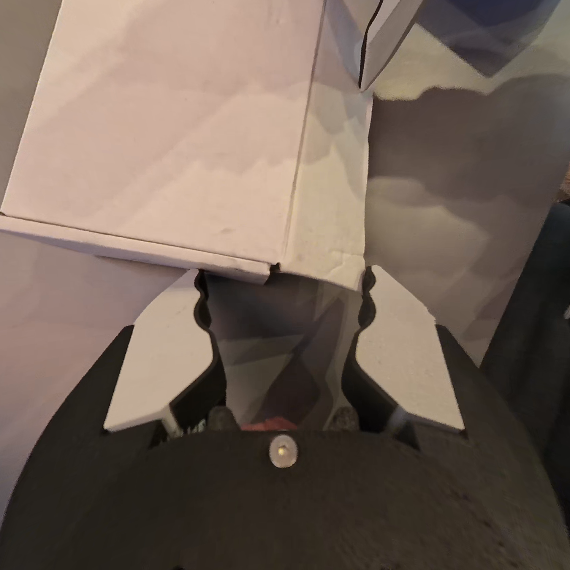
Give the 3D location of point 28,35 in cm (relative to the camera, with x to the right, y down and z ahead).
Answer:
(-15.7, -15.3, 14.7)

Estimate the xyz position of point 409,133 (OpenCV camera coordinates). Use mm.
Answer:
(89, -109, 172)

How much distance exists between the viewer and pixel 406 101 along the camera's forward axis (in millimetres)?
174

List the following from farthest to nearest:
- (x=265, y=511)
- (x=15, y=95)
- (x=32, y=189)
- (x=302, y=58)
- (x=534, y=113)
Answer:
(x=534, y=113), (x=15, y=95), (x=302, y=58), (x=32, y=189), (x=265, y=511)

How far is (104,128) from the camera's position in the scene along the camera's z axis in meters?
0.09

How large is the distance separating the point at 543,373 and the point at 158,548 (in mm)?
220

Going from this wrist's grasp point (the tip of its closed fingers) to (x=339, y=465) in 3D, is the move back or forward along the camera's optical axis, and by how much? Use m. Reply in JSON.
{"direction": "back", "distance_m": 0.096}

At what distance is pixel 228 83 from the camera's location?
10.2cm

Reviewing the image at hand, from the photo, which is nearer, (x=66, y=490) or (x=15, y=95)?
(x=66, y=490)

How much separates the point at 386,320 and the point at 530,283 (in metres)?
0.17

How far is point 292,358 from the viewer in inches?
5.80

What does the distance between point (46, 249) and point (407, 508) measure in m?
0.19

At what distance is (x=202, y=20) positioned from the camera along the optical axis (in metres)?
0.10

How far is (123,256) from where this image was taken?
112 mm

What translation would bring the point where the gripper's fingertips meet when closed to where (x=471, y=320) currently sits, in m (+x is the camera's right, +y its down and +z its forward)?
(0.128, 0.035, 0.021)

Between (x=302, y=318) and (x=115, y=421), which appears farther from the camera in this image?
(x=302, y=318)

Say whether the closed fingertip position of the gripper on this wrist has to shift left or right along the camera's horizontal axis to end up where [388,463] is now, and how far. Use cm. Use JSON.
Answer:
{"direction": "right", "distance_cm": 2.0}

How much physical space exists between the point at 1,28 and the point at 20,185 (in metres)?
0.15

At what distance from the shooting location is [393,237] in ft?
0.54

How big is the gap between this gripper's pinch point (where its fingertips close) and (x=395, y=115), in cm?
14.0

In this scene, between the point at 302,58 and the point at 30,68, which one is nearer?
the point at 302,58

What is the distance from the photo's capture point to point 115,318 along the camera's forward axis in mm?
138

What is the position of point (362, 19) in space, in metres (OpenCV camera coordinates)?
(0.057, -0.193, 0.174)

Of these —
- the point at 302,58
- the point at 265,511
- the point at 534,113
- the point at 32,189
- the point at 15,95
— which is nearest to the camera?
the point at 265,511

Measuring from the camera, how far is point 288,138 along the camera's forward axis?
10.5cm

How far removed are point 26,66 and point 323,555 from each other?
261 millimetres

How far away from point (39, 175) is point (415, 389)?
147 mm
